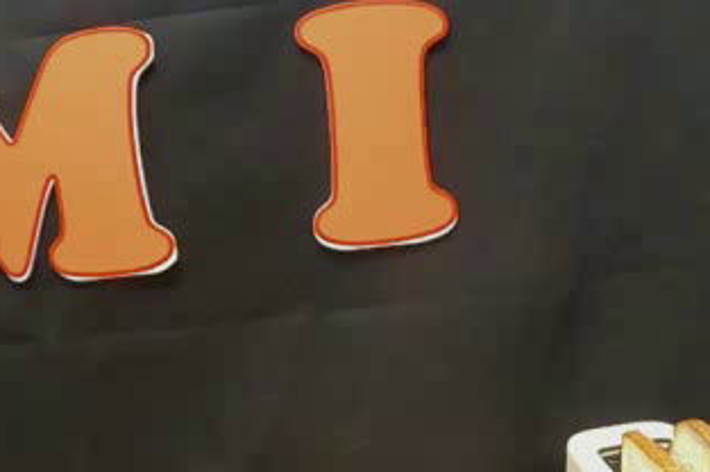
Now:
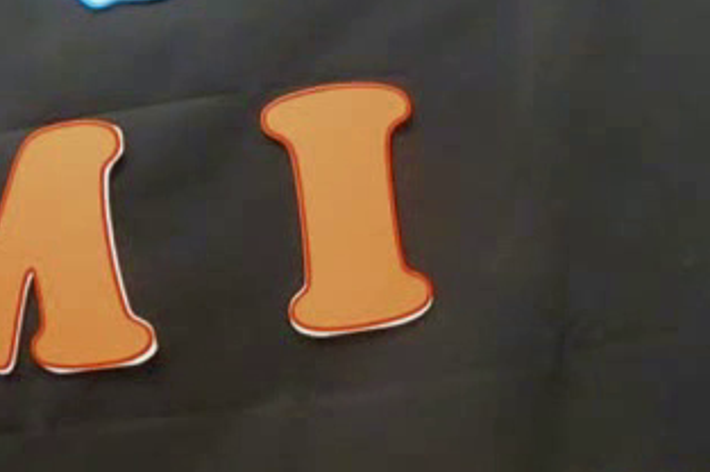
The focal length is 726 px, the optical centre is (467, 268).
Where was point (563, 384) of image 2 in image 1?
[580, 313]
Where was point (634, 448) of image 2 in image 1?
[648, 377]
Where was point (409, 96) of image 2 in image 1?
[446, 15]
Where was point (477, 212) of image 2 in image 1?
[508, 136]
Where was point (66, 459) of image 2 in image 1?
[78, 371]
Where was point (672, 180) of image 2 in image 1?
[703, 117]
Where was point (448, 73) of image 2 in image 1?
out of view
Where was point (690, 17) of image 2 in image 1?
out of view
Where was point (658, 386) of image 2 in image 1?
[674, 322]
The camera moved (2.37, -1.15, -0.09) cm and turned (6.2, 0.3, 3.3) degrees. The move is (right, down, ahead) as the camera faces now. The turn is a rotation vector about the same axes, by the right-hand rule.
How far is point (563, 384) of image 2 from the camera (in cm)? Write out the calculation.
Match in image 1: (580, 313)
Lens distortion: too large to triangulate
Depth ≈ 88.2 cm
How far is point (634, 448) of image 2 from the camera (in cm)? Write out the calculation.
Match in image 1: (648, 377)
Lens distortion: too large to triangulate
Depth ≈ 90.4 cm
